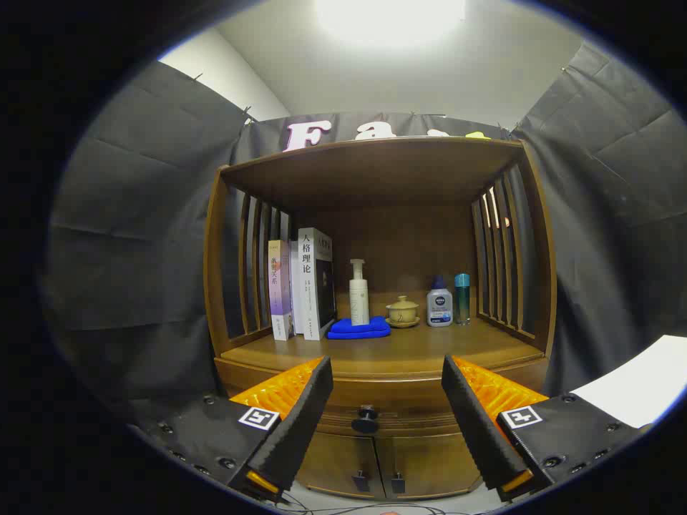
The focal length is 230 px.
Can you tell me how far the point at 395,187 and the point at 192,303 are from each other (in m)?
0.890

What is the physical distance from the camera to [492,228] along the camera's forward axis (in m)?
0.445

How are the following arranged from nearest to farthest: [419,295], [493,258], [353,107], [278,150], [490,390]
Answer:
[490,390] < [493,258] < [419,295] < [278,150] < [353,107]

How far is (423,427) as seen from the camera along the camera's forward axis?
233 mm

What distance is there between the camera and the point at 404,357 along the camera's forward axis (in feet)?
1.091

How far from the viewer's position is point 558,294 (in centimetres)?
71.7

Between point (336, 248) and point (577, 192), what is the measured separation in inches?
48.63

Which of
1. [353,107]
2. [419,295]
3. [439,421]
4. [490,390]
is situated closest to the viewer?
[490,390]

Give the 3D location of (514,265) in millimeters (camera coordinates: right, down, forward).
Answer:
(299, 14, 333)

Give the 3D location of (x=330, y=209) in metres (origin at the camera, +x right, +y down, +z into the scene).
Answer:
(-0.043, -0.160, 0.682)

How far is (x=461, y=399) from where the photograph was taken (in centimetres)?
8.7

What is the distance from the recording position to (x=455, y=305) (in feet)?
1.705

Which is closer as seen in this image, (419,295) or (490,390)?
(490,390)

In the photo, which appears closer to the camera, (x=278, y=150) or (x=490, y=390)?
(x=490, y=390)

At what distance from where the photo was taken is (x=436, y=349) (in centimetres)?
35.0

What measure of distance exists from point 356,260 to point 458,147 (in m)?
0.360

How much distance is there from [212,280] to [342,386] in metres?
0.291

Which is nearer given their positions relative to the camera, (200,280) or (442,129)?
(200,280)

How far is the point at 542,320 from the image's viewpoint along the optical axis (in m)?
0.236

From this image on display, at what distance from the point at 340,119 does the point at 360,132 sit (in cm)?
22.5

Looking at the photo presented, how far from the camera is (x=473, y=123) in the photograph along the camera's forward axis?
141.8 cm

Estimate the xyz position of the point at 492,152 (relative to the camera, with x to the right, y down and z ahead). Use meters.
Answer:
(0.238, -0.211, 0.299)

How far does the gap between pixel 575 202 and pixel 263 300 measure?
142.4 centimetres
